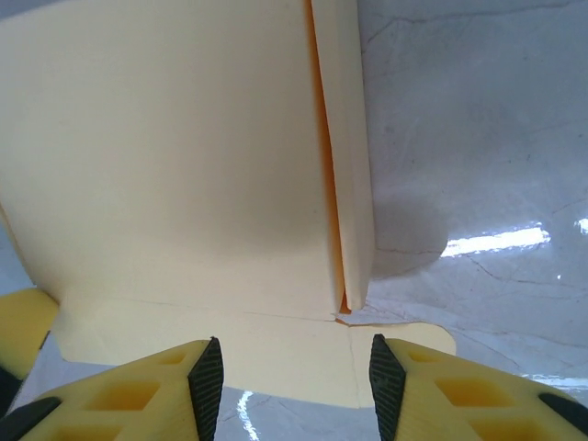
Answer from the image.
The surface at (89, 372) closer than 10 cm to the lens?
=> no
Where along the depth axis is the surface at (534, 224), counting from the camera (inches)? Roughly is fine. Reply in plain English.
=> The camera sees the surface at (534, 224) at a depth of 5 in.
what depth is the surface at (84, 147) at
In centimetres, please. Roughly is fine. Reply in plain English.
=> The z-distance from the camera to the surface at (84, 147) is 13 cm.
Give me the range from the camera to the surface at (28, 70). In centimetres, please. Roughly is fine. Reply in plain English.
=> In camera coordinates, the surface at (28, 70) has a depth of 12 cm.
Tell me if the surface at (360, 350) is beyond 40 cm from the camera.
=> no
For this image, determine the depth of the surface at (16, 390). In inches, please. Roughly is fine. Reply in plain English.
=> The surface at (16, 390) appears at a camera distance of 5 in.
